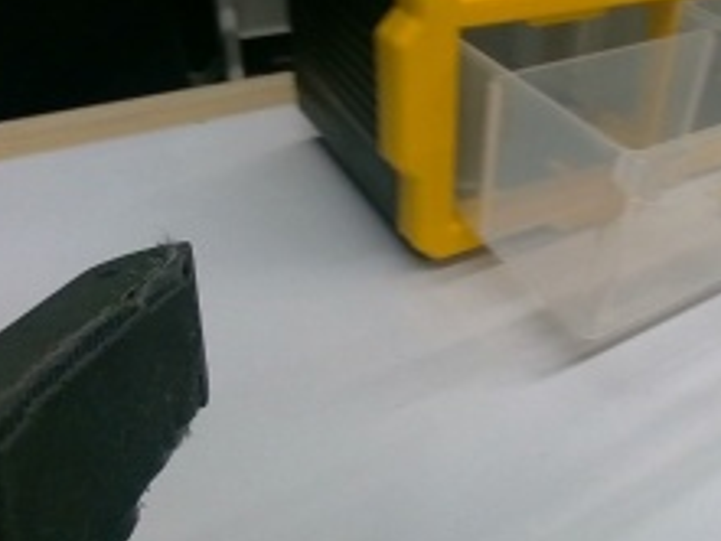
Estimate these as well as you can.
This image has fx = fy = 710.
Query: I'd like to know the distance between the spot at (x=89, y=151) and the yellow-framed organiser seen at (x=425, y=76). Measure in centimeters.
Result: 23.9
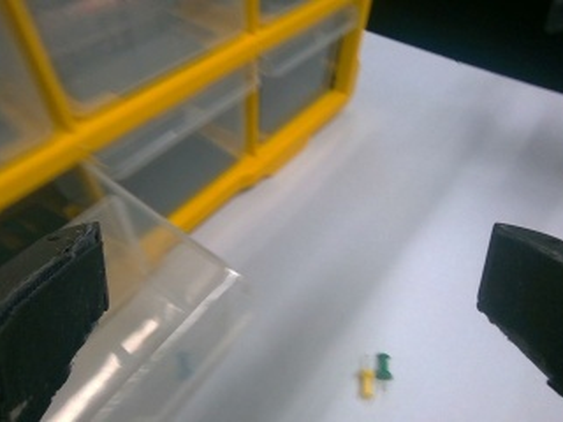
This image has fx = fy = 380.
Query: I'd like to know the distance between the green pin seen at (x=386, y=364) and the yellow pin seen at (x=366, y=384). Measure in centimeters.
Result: 1.6
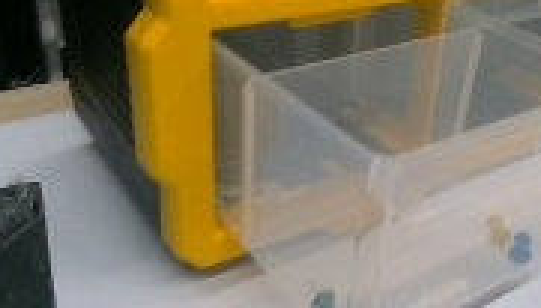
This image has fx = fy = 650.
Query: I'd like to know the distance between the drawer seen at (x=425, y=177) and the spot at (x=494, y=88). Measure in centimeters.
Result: 11.8
